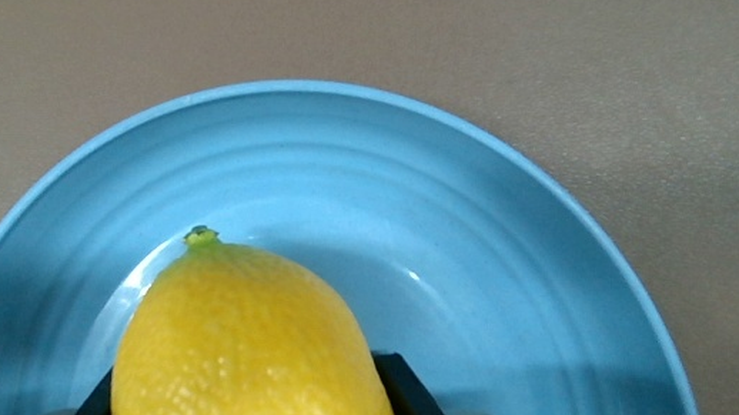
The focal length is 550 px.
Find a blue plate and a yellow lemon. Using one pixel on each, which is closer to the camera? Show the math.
Blue plate: pixel (414, 191), depth: about 15.1 cm
Yellow lemon: pixel (248, 371), depth: about 10.4 cm
Depths: 10.4 < 15.1
Closer to the camera: yellow lemon
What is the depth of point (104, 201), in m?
0.154
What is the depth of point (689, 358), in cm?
14.5
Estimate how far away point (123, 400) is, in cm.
11.0
